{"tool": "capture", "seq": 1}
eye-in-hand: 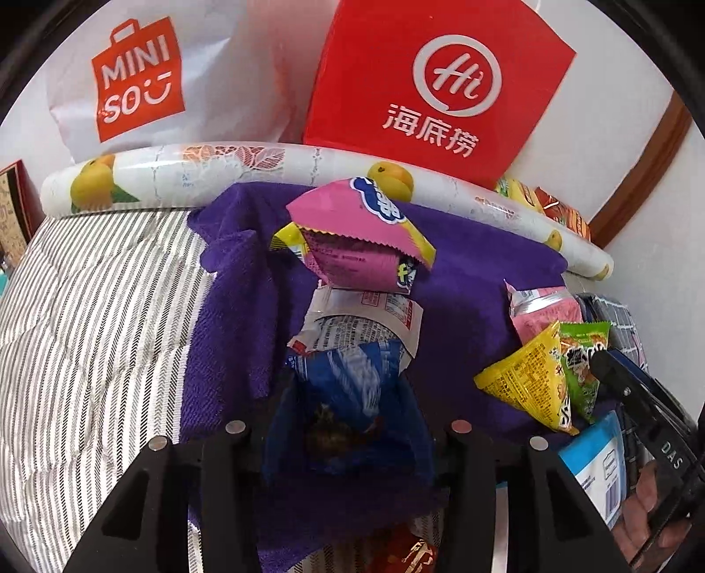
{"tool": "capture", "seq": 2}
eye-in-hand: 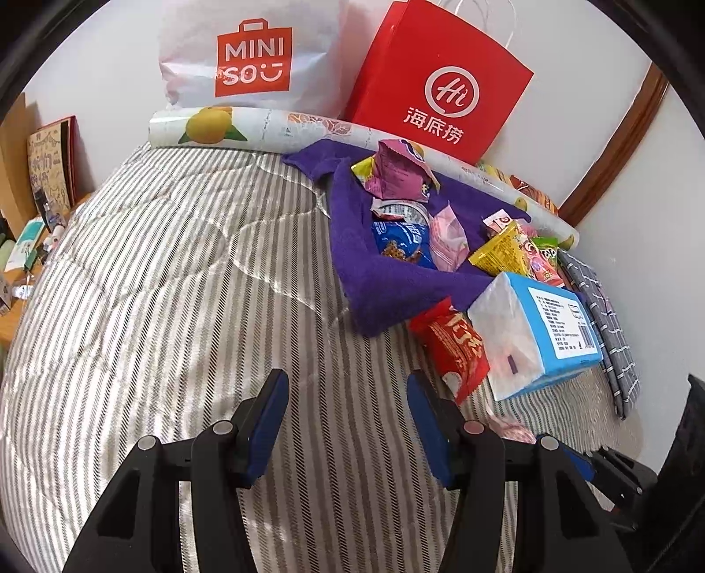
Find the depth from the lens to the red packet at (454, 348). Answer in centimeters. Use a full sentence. The scene depth at the red packet at (454, 348) is 16.7 cm.
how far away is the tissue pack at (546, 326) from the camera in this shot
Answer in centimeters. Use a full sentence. The tissue pack at (546, 326) appears at a camera distance of 16.3 cm.
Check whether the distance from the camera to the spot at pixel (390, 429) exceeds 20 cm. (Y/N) N
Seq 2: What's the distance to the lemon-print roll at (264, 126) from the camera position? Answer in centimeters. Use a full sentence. Looking through the camera, the lemon-print roll at (264, 126) is about 24.5 cm away.
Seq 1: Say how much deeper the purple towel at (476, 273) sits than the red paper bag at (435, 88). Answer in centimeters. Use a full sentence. The purple towel at (476, 273) is farther from the camera than the red paper bag at (435, 88) by 6.8 cm.
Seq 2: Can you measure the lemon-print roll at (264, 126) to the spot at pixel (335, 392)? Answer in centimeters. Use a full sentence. The 3D distance between the lemon-print roll at (264, 126) and the spot at pixel (335, 392) comes to 28.3 cm.
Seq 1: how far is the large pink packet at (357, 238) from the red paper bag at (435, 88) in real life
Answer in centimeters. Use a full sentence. The 3D distance between the red paper bag at (435, 88) and the large pink packet at (357, 238) comes to 18.3 cm.
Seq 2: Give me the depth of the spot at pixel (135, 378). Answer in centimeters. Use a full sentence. The spot at pixel (135, 378) lies at roughly 11.1 cm from the camera.
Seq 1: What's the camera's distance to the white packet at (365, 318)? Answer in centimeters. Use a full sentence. In camera coordinates, the white packet at (365, 318) has a depth of 14.4 cm.
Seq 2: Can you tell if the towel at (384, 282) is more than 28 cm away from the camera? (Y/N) N
